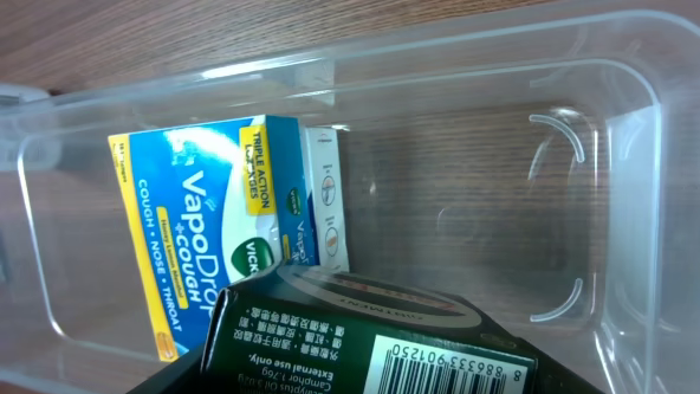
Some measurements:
I need the approach-axis distance from the fingertips to the container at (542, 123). 10.9 cm
How much left-right adjustment before the fingers are lined up with the dark green box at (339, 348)? Left 0.7 cm
Find the gripper displacement, left-right and up-down in the camera view, that aligns it with the container. Right 7.8 cm, up 3.4 cm
What's the camera depth reading for the dark green box? 7.6 cm
